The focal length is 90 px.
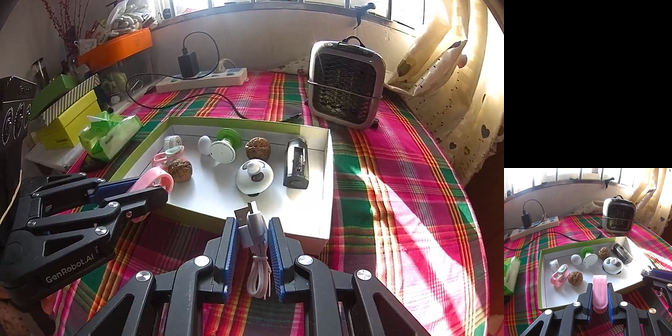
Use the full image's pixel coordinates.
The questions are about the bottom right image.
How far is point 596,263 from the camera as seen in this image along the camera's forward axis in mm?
225

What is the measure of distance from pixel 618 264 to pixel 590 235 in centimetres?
17.4

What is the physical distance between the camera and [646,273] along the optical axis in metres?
0.126

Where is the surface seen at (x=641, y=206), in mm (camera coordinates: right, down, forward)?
(328, -299, 477)

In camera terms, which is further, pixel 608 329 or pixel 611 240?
pixel 611 240

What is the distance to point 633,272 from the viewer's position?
20.2cm

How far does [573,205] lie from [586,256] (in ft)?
1.454

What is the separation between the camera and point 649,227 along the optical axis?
30.35 inches

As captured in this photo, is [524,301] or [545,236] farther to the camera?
[545,236]

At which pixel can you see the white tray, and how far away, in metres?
(631, 278), 0.188 metres

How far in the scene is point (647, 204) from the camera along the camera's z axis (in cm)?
61.2

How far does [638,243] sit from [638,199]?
1.319ft

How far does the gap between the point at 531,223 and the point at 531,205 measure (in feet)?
0.506

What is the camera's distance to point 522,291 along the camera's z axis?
161 mm

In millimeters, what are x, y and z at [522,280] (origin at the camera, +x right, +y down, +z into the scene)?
(-166, 63, 186)

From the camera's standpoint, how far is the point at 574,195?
0.484m

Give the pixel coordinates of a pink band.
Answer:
(599, 292)

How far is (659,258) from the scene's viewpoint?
24.2 cm
